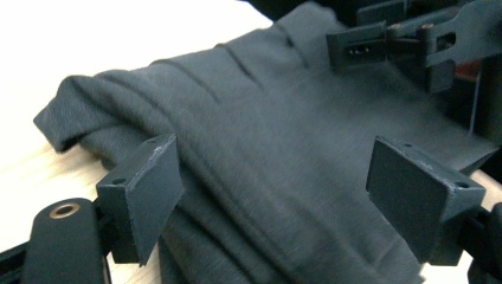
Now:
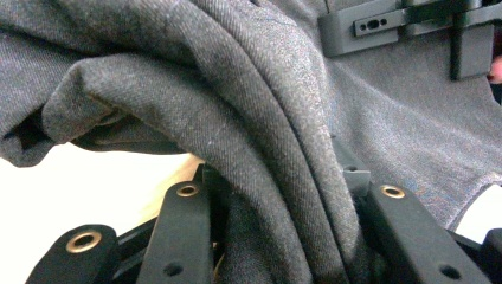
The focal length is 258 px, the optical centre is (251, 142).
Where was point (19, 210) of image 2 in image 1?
[30, 141]
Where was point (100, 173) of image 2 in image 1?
hidden
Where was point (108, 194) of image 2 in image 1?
hidden
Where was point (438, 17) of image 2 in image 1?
moved
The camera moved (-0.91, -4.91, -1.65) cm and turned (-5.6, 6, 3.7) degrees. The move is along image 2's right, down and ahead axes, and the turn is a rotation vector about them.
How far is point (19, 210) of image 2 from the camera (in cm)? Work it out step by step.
In image 1: (30, 141)
Lens distortion: small
With the camera's turn undone = (30, 141) rotated by (5.6, -6, -3.7) degrees = (-23, 131)
Shift in y = 131 - 210 = -79 px
Pixels from centre = 131 - 142 = -11 px
Depth = (focal length * move down - pixels from centre * move ahead) / shift = (258 * (-4.91) - (-11) * (-1.65)) / (-79) = (-1266.78 - 18.15) / (-79) = -1284.93 / (-79) = 16.3 cm
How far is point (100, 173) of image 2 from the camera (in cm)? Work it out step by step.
In image 1: hidden, so can't triangulate
Depth by eye ~ 18.7 cm
